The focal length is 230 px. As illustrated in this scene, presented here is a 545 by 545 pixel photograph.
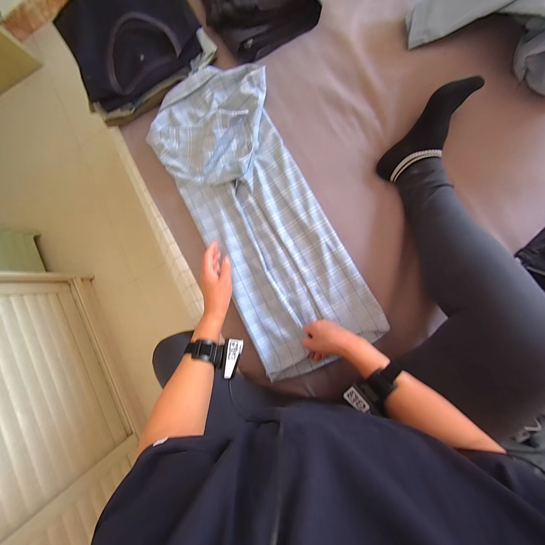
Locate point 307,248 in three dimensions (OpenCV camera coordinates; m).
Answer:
(0.080, -0.055, 0.528)

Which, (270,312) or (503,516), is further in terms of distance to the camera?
(270,312)

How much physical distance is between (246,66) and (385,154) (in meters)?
0.385

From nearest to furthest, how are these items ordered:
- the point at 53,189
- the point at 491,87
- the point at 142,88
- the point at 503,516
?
1. the point at 503,516
2. the point at 491,87
3. the point at 142,88
4. the point at 53,189

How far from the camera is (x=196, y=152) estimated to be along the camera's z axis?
0.556 metres

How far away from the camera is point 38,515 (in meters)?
0.662

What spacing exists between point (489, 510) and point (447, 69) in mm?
729

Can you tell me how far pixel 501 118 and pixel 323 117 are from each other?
0.366 meters

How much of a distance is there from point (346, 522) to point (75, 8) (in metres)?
1.013

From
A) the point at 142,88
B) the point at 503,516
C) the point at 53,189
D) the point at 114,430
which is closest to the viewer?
the point at 503,516

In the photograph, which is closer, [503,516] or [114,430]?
[503,516]

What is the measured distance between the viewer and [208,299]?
0.446 meters

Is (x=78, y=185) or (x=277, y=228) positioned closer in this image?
(x=277, y=228)

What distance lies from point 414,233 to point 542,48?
383 mm

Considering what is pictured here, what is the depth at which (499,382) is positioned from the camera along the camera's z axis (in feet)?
1.217

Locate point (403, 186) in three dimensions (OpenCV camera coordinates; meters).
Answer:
(0.287, -0.189, 0.506)

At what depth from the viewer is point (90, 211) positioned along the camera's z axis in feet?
4.180

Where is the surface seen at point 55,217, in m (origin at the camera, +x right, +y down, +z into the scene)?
(-1.130, -0.287, 1.205)

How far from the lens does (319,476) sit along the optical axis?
200 millimetres

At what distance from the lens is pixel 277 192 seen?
1.754 ft

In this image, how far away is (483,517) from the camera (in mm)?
172

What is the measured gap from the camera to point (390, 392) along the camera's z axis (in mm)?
353

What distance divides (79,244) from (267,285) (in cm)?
121.5
